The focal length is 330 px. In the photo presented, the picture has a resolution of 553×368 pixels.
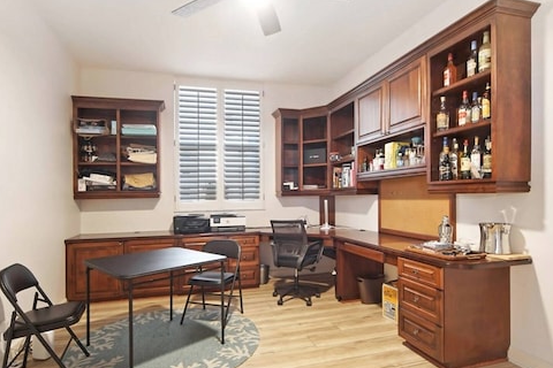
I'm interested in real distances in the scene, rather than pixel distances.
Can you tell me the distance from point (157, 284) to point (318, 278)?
231cm

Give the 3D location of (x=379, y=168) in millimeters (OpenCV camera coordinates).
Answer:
(1161, -174, 3731)

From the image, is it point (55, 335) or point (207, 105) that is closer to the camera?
point (55, 335)

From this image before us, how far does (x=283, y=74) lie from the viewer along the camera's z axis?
4.99 meters

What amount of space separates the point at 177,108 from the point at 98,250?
2.28 meters

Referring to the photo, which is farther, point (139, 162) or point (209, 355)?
point (139, 162)

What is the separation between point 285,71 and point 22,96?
323 cm

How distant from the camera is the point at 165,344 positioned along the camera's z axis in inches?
113

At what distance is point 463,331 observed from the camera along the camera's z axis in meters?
2.46

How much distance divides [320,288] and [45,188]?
350 cm

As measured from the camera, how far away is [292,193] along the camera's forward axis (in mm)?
5068

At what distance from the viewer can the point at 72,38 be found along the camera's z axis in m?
3.76

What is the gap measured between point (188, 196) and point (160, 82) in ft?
5.71

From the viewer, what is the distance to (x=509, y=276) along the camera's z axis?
2.58m

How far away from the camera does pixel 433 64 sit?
2.91 metres

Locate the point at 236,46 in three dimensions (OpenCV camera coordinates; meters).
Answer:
(-0.48, -1.66, 4.00)

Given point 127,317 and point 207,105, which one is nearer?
point 127,317

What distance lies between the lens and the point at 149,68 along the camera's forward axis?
4665 millimetres

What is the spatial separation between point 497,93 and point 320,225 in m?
3.36

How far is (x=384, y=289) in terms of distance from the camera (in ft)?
11.6

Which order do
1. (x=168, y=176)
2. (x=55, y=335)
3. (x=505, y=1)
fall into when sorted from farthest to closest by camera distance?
(x=168, y=176), (x=55, y=335), (x=505, y=1)

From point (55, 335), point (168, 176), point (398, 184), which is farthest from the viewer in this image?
point (168, 176)

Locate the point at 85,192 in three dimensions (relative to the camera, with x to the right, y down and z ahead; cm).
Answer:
(-248, 11, 424)
